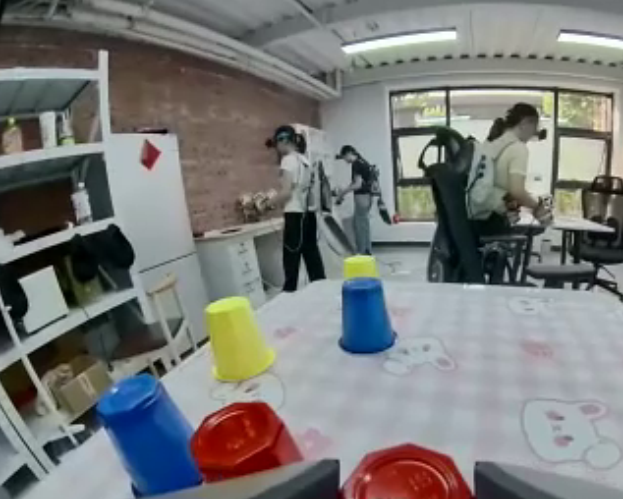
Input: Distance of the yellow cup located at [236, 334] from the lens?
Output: About 31.8 centimetres from the camera.
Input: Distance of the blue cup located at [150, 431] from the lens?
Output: About 17.3 centimetres from the camera.
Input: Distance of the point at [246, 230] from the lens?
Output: About 288.3 centimetres from the camera.
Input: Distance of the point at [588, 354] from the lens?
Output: About 21.7 centimetres from the camera.
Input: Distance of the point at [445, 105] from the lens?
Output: About 422.5 centimetres from the camera.
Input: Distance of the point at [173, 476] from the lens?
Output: About 17.0 centimetres from the camera.
